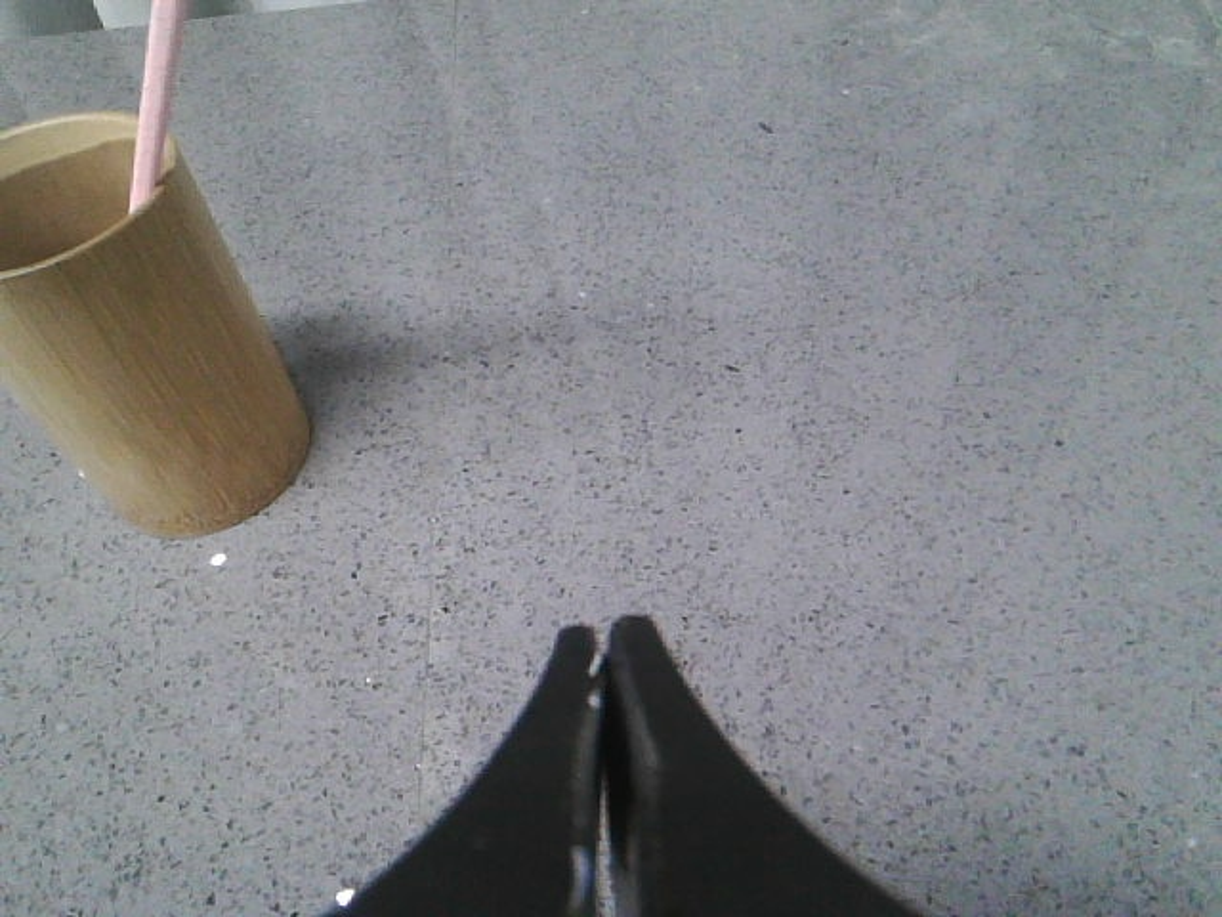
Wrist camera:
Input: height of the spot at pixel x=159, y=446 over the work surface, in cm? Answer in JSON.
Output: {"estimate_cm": 5.4}
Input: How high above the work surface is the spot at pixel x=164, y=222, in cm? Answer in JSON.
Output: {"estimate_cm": 12.3}
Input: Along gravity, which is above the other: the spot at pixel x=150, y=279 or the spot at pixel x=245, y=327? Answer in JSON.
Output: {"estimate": "spot at pixel x=150, y=279"}
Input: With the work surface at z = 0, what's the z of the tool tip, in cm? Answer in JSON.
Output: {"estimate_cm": 17.6}
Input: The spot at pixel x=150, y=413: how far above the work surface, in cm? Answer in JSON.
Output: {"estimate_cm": 6.9}
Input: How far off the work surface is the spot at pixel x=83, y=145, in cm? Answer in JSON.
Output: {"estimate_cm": 12.2}
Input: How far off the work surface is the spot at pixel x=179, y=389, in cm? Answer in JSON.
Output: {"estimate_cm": 7.3}
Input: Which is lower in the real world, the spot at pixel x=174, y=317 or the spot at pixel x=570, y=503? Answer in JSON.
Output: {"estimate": "spot at pixel x=570, y=503"}
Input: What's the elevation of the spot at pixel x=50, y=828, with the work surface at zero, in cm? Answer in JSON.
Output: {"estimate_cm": 0.0}
